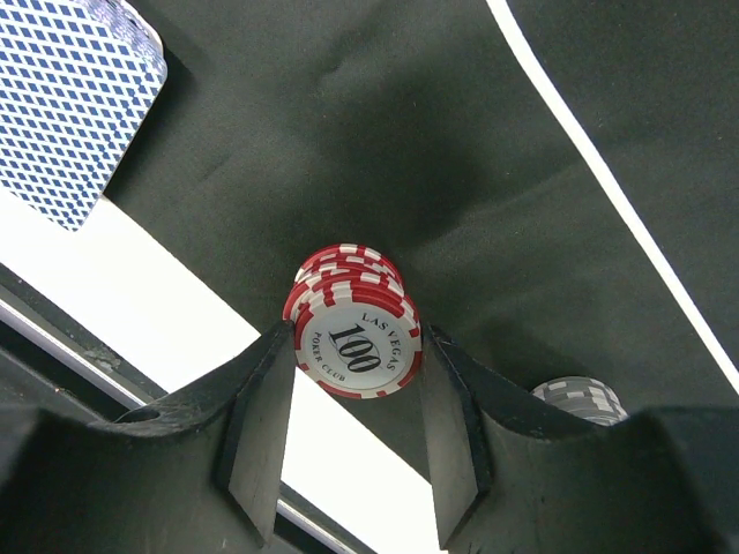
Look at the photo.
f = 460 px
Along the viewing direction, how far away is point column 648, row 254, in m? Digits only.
0.15

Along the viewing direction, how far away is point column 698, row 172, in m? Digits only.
0.14

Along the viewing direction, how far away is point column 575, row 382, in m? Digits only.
0.17

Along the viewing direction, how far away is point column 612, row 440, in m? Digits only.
0.04

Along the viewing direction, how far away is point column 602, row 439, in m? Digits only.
0.04

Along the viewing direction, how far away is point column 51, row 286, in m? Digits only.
0.18

